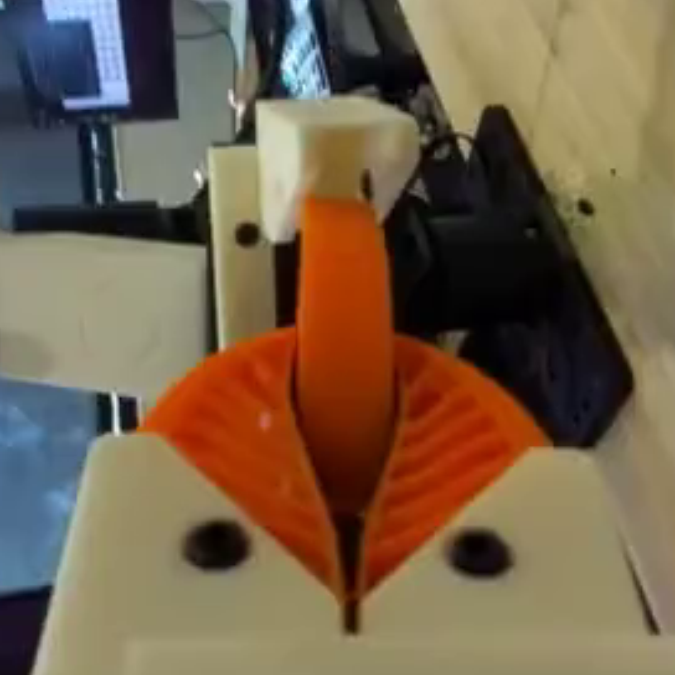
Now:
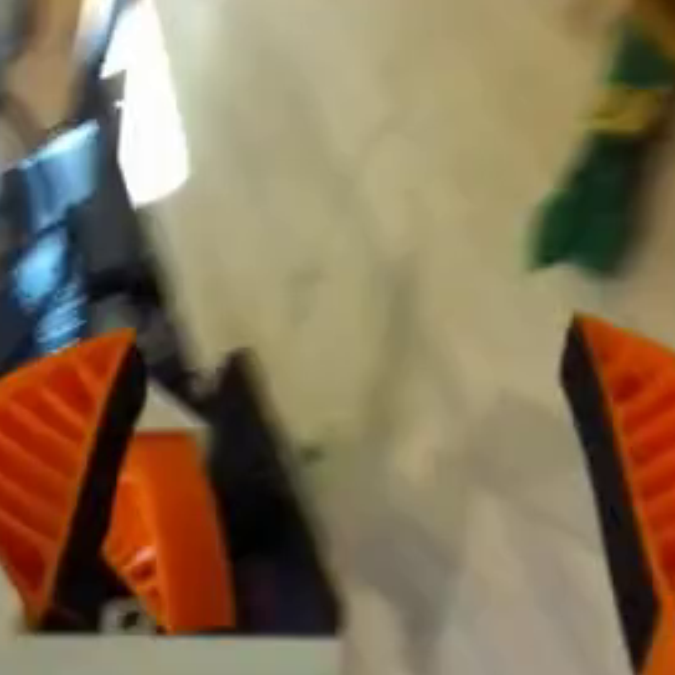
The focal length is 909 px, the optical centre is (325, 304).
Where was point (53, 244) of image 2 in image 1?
[298, 35]
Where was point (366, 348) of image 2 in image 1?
[635, 73]
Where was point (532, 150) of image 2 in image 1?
out of view
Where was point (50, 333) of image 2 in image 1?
hidden
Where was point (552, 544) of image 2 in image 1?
out of view
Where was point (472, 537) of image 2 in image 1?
out of view
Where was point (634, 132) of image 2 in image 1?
out of view
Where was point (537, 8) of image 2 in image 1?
out of view
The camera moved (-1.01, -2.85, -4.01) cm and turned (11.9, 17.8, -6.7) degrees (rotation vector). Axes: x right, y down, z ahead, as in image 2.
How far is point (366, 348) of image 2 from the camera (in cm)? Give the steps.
In image 1: (635, 73)
Lens distortion: small
Corrected for the turn = (635, 73) rotated by (-11.9, -17.8, 6.7) degrees = (349, 293)
Parallax in y = 293 - 348 = -55 px
Pixels from centre = 293 - 304 = -11 px
Depth = (focal length * move down - pixels from centre * move ahead) / parallax = (909 * (-2.85) - (-11) * (-4.01)) / (-55) = (-2590.65 - 44.11) / (-55) = -2634.76 / (-55) = 47.9 cm
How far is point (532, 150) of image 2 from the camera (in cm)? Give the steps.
In image 1: out of view, so can't triangulate
Estimated depth: about 37.2 cm
